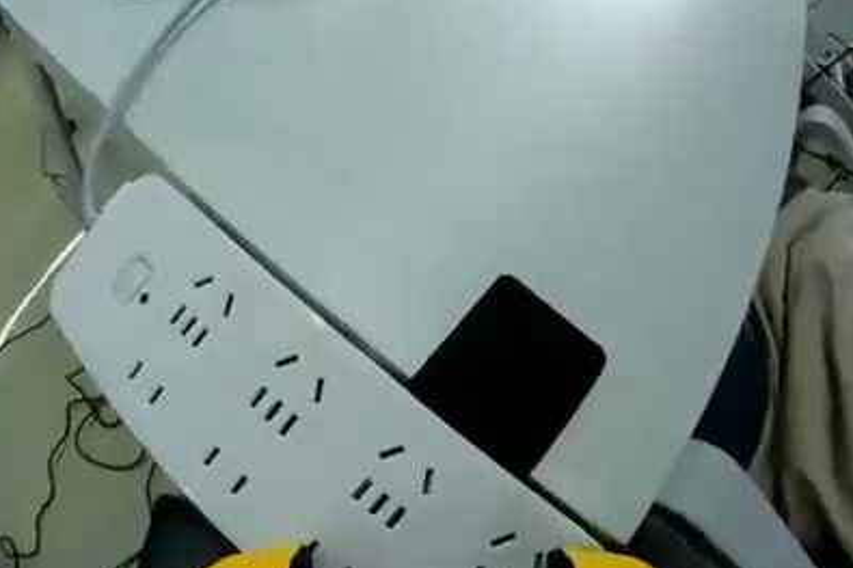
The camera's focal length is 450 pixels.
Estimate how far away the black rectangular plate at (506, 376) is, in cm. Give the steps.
Actual span ≈ 5.0 cm
Opposite edges: (454, 328), (568, 420)
Span in the image = √((568 − 454)² + (420 − 328)²) = 146 px
Distance from the camera = focal length × actual span / span in the image = 450 × 5.0 / 146 = 15.4 cm
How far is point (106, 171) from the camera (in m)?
0.173
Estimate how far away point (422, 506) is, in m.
0.124
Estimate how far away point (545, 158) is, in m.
0.178
